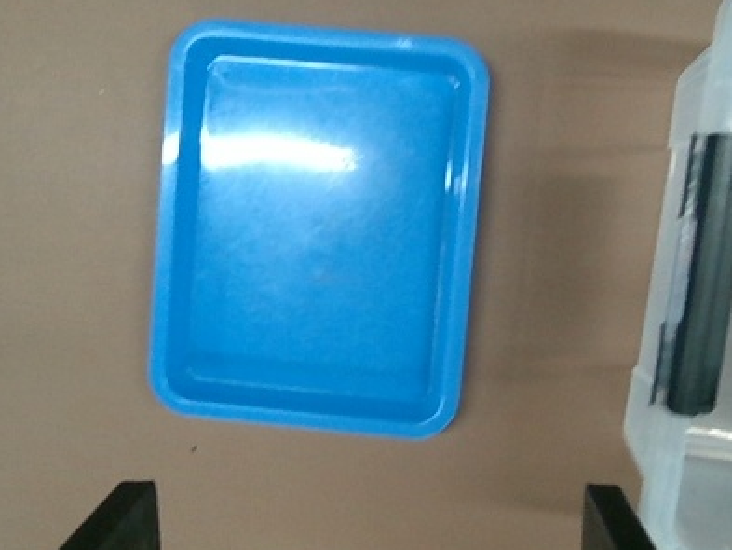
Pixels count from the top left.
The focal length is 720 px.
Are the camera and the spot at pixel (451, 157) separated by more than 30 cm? Yes
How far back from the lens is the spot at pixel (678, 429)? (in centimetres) 45 cm
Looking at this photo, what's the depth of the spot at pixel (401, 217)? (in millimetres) 623 mm
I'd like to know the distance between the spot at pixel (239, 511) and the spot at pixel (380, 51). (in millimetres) 423 mm
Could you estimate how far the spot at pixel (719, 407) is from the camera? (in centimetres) 61 cm
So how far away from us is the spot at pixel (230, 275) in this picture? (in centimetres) 64 cm
